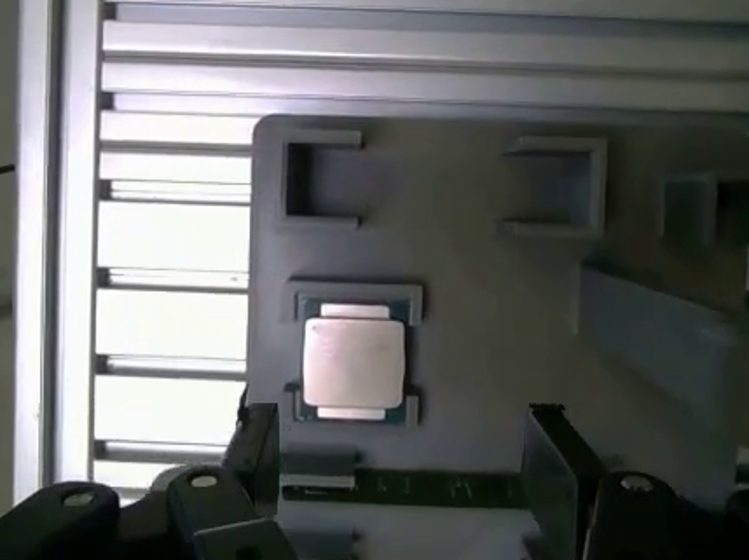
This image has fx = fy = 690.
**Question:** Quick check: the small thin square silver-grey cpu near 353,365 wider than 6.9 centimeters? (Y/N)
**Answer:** N

